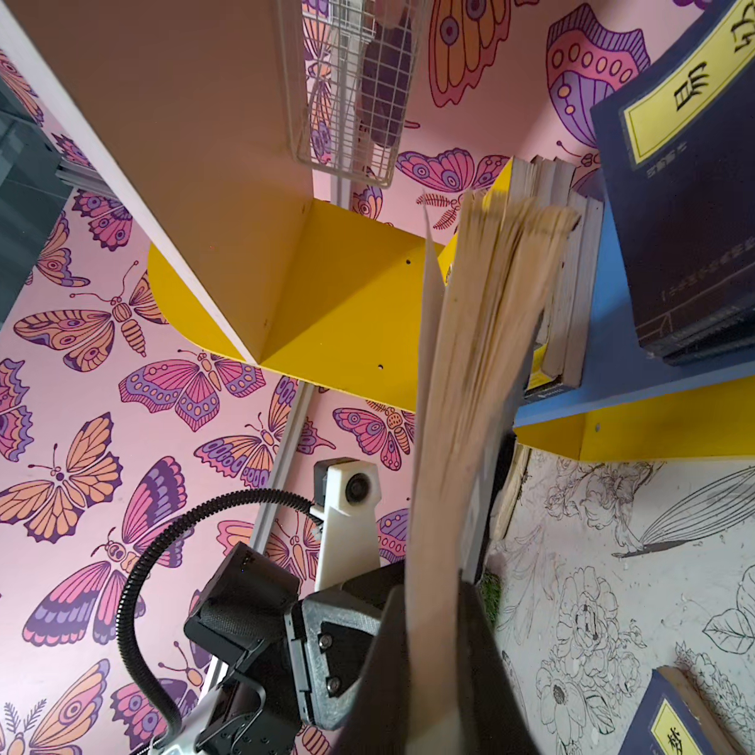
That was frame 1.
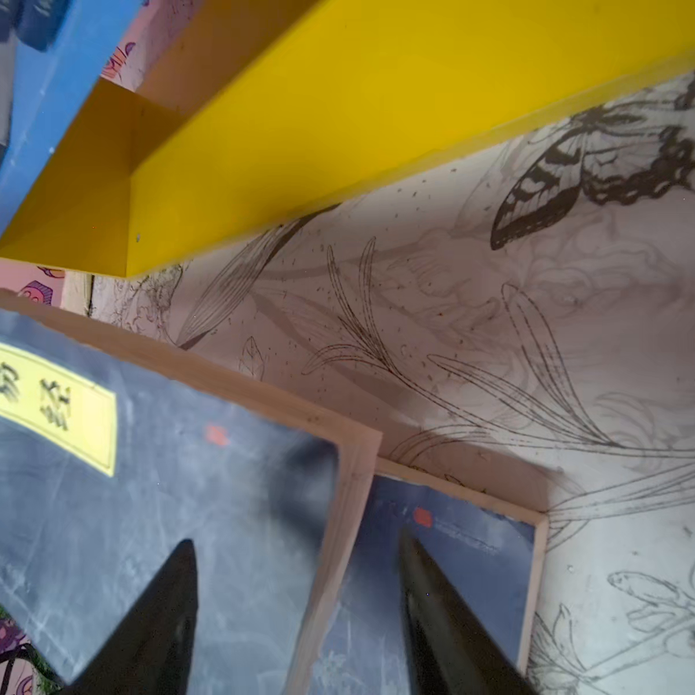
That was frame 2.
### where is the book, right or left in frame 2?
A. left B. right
A. left

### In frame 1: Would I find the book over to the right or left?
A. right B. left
A. right

